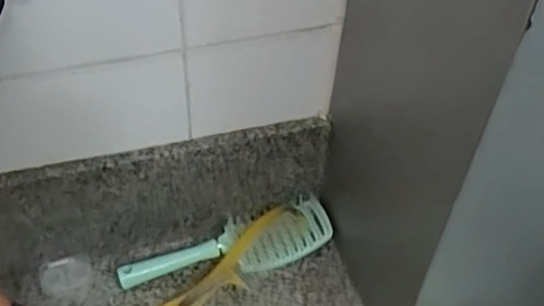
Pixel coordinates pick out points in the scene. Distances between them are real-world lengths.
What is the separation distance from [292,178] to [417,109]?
0.537 feet

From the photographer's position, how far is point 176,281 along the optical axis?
67.6 cm

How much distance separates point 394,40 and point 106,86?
0.293 metres

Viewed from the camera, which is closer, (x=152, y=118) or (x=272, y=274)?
(x=152, y=118)

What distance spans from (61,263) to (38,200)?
104 mm

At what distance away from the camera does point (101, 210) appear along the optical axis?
0.642 metres

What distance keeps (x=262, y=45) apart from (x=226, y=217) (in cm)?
23.0

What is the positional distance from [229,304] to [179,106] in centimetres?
22.8

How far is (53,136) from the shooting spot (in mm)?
568

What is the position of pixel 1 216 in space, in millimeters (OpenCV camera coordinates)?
(-275, 64, 600)

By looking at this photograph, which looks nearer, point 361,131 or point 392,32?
point 392,32

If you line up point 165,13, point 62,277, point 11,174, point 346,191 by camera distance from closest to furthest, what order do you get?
point 165,13
point 11,174
point 62,277
point 346,191

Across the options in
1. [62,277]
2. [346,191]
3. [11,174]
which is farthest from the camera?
[346,191]

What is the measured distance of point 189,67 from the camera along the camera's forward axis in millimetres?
569

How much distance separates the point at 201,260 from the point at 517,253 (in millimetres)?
338

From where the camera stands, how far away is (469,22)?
55.4 cm

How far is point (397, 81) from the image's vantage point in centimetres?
65.4

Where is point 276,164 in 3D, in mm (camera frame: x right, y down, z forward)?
(6, 13, 680)

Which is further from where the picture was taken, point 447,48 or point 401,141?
point 401,141

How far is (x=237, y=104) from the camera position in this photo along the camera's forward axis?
0.617 meters

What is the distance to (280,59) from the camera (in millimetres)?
598

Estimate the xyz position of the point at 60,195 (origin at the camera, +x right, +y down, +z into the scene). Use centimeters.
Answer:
(-21.7, 4.3, 60.7)

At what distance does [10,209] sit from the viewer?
0.600 m
